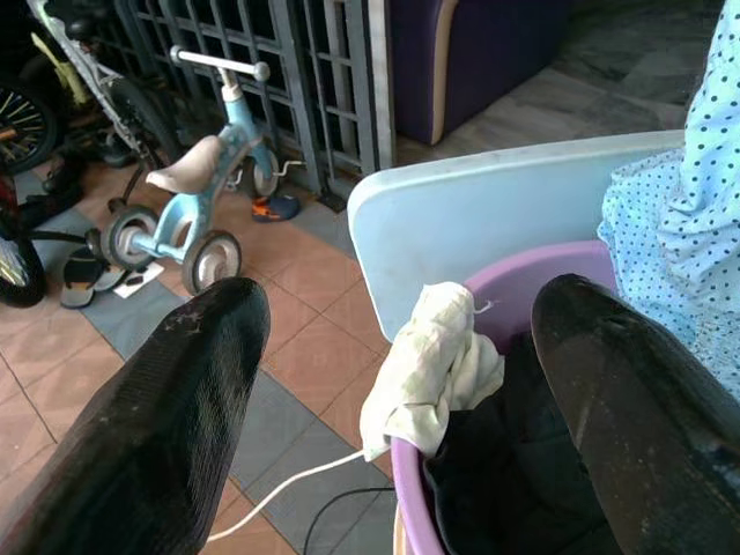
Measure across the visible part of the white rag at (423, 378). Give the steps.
Real span ≈ 7.5 cm
Opposite edges: (386, 357), (474, 407)
Span in the image = √((474 - 386)² + (407 - 357)²) = 101 px
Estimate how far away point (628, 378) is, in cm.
6.7
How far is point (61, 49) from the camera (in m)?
1.493
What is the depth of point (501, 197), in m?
0.386
